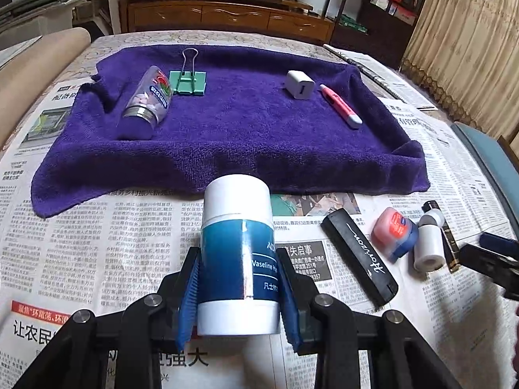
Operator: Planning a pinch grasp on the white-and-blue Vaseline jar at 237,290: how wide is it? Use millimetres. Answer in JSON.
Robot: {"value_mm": 31}
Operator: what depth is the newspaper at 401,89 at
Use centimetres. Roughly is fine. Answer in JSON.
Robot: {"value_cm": 42}
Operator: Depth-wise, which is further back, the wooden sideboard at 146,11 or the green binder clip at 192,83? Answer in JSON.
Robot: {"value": "wooden sideboard"}
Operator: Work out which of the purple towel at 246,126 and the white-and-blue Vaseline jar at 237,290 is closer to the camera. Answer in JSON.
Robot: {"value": "white-and-blue Vaseline jar"}
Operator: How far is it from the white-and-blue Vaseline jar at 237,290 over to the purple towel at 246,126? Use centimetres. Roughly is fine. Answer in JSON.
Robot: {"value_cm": 17}
